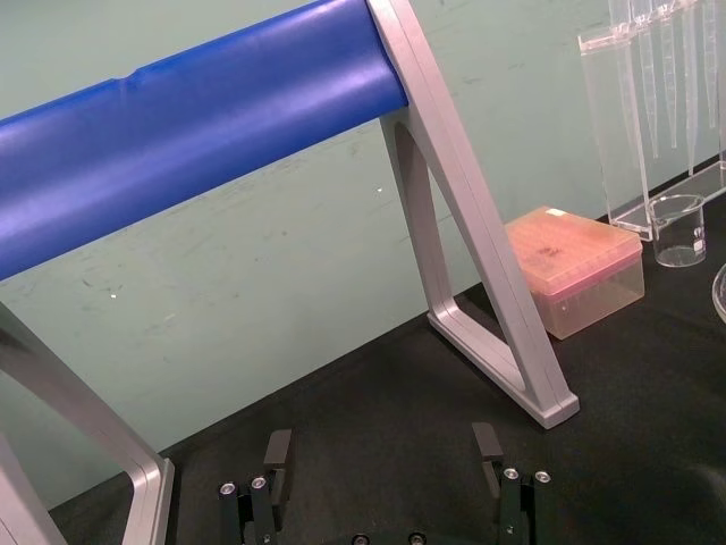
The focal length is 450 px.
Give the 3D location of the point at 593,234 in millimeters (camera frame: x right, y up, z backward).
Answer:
(153, 26, -301)

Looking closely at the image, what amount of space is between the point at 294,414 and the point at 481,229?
0.233 m

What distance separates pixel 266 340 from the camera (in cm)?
66.6

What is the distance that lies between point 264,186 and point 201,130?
0.377 m

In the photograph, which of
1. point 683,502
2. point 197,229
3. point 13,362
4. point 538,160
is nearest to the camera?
point 683,502

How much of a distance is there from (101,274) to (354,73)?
497 mm

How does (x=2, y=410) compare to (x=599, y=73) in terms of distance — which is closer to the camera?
(x=599, y=73)

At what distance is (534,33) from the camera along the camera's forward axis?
631 millimetres

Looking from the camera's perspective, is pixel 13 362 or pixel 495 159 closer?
pixel 13 362

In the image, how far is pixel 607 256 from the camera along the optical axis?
0.286m

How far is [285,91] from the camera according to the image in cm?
22.5

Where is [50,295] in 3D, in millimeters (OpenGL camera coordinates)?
(-409, -30, -577)

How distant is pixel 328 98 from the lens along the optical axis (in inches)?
8.97

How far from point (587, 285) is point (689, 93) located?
0.474ft

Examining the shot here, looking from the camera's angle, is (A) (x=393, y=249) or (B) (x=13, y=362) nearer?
(B) (x=13, y=362)

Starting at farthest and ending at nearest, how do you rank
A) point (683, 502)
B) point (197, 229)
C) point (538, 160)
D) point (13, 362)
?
point (538, 160) > point (197, 229) > point (13, 362) > point (683, 502)

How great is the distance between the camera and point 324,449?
325 mm

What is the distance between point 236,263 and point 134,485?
12.50 inches

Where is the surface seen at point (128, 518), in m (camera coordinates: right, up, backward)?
(-0.183, -0.189, -0.343)

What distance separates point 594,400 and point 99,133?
0.301m

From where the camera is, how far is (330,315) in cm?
67.8

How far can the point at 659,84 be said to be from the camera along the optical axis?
0.929 ft

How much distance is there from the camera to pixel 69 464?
2.162 feet
